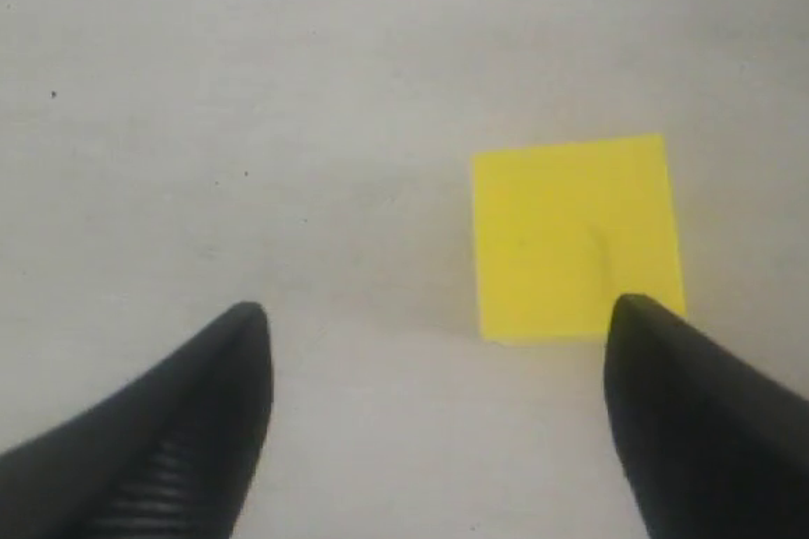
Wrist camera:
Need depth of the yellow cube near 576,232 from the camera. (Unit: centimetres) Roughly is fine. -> around 22 centimetres
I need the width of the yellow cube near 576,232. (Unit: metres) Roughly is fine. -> around 0.06 metres
